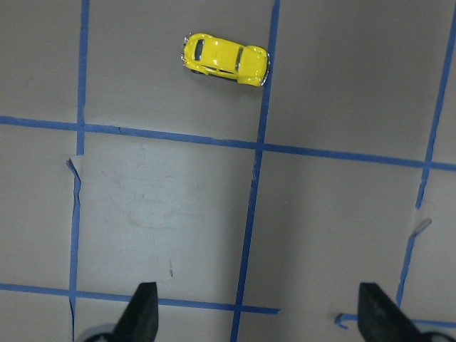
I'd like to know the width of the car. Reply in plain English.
It measures about 0.045 m.
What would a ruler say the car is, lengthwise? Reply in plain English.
Maybe 0.112 m.
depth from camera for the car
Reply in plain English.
Estimated at 0.403 m.
